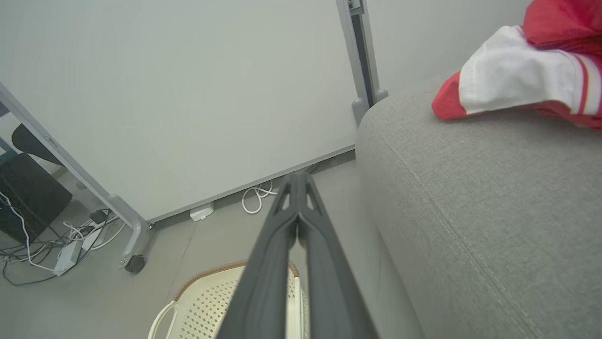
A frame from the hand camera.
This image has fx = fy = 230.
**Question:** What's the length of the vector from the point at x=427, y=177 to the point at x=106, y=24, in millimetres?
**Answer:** about 803 mm

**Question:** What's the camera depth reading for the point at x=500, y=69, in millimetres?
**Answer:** about 233 mm

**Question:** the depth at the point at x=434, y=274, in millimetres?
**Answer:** about 227 mm

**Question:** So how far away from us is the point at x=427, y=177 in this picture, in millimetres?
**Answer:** about 264 mm

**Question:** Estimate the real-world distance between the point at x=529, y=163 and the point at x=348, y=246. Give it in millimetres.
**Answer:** about 474 mm

